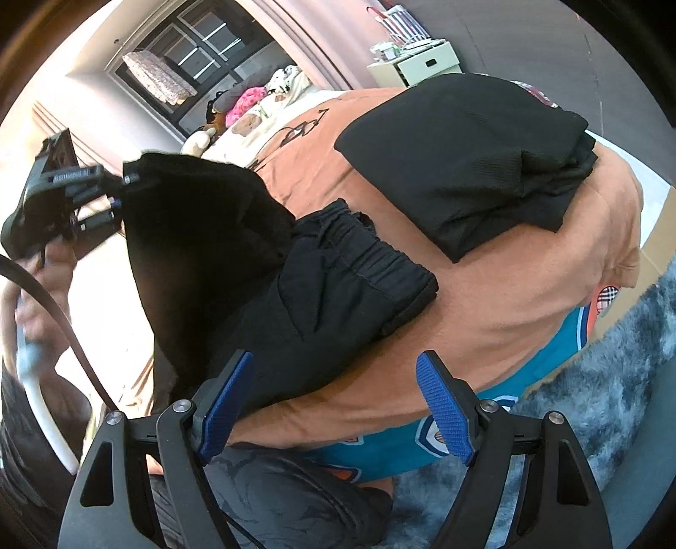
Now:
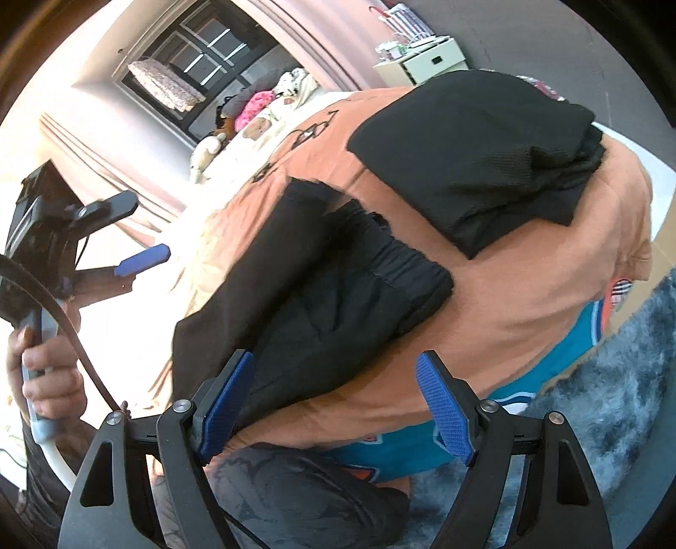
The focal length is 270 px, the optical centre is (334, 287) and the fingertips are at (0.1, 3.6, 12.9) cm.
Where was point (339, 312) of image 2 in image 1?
[320, 313]
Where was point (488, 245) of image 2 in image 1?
[474, 249]
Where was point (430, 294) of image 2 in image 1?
[415, 297]
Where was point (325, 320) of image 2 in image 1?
[306, 320]
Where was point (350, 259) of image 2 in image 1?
[334, 259]
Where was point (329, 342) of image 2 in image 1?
[311, 343]
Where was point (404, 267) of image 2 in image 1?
[388, 269]
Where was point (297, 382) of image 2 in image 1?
[279, 382]
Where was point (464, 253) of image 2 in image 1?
[449, 256]
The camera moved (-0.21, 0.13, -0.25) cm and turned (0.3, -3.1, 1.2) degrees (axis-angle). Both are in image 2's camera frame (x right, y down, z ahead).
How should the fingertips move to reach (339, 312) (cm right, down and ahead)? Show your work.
Same point in image 1: (320, 313)
Lens distortion: small
Without the rotation = (320, 313) rotated by (-0.3, 3.1, -1.2) degrees = (335, 315)
Shift in x = 335 - 339 = -4 px, too small to triangulate
Depth by eye ≈ 22.9 cm
Right of the camera = (x - centre x) * depth / focal length = (339 - 334) * 22.9 / 270 = 0.4 cm
Down from the camera = (y - centre y) * depth / focal length = (312 - 287) * 22.9 / 270 = 2.1 cm
Offset = (right, down, depth) - fingertips = (0.4, 2.1, 22.9) - (0.1, 3.6, 12.9) = (0.3, -1.5, 10.0) cm
Between the fingers? no
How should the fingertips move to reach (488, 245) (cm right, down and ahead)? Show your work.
Same point in image 1: (474, 249)
Lens distortion: too large to triangulate
Depth by eye ≈ 20.2 cm
Right of the camera ≈ 13.2 cm
Down from the camera ≈ -3.6 cm
Offset = (right, down, depth) - fingertips = (13.2, -3.6, 20.2) - (0.1, 3.6, 12.9) = (13.1, -7.2, 7.3) cm
Between the fingers? no
